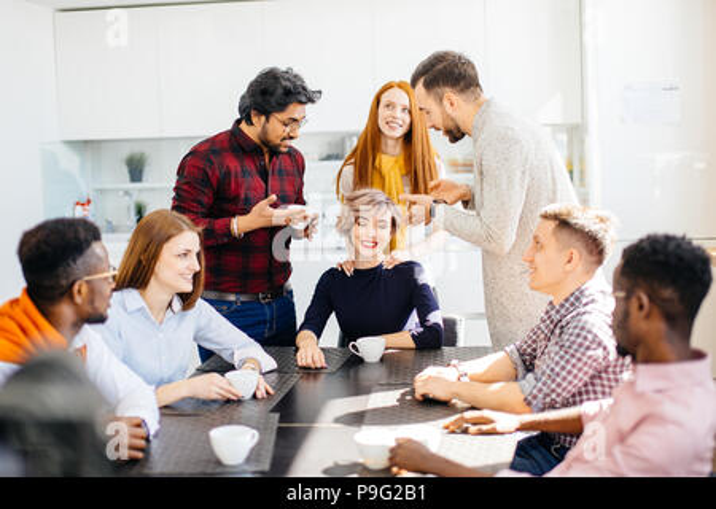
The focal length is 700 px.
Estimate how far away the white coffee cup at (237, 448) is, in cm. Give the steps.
Opposite edges: (208, 439), (259, 439)
Actual size ≈ 8.8 cm
Apparent size = 259 − 208 = 51 px
Depth = focal length × actual size / apparent size = 700 × 8.8 / 51 = 120.8 cm
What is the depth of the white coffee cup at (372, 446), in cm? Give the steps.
Opposite edges: (353, 438), (396, 438)
Actual size ≈ 7.4 cm
Apparent size = 396 − 353 = 43 px
Depth = focal length × actual size / apparent size = 700 × 7.4 / 43 = 120.5 cm
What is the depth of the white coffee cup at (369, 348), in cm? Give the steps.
Opposite edges: (348, 347), (385, 347)
Actual size ≈ 10.4 cm
Apparent size = 385 − 348 = 37 px
Depth = focal length × actual size / apparent size = 700 × 10.4 / 37 = 196.8 cm
